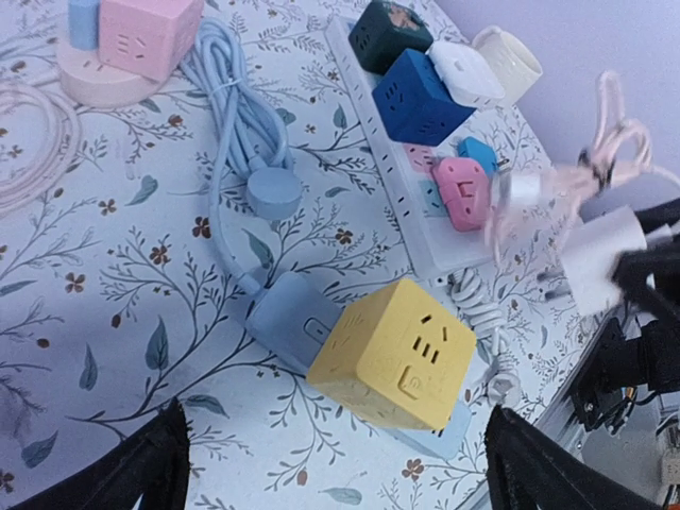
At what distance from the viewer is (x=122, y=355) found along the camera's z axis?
0.179 m

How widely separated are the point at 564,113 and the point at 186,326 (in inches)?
25.03

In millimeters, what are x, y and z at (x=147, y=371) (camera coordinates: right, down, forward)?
(-110, 70, 182)

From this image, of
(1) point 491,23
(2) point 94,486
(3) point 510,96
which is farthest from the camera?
(1) point 491,23

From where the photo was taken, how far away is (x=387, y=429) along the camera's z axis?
0.228 metres

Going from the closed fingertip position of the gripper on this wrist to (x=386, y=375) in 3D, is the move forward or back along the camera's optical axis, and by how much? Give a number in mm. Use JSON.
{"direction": "forward", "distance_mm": 59}

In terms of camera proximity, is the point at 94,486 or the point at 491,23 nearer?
the point at 94,486

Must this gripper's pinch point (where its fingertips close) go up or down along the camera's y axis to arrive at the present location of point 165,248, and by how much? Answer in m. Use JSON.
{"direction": "up", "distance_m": 0.053}

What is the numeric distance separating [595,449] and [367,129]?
18.30 inches

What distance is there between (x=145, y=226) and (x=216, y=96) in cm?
11.4

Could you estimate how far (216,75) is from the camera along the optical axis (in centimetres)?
25.1

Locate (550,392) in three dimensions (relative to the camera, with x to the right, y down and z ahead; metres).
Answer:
(0.229, 0.153, 0.321)

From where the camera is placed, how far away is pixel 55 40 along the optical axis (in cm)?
22.0

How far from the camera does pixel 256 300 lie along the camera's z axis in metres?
0.217

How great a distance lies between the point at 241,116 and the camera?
26.3 cm

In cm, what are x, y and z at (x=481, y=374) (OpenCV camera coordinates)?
(12.7, 10.9, 28.7)

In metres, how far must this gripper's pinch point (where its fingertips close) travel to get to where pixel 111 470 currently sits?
0.061

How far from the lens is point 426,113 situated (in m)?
0.266

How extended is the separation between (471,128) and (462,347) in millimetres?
341

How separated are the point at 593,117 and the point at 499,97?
37.1cm

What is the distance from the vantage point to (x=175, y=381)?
18.8 cm

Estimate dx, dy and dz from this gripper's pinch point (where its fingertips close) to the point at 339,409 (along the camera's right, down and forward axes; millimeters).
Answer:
(1, 54, 131)

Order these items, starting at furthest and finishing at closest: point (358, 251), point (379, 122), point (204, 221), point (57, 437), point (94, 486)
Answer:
point (379, 122) > point (358, 251) > point (204, 221) > point (57, 437) > point (94, 486)

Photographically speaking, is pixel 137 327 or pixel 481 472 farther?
pixel 481 472

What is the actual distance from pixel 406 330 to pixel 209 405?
0.123m

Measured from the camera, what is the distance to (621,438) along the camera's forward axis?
358 mm

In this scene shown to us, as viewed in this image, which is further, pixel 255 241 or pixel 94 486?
pixel 255 241
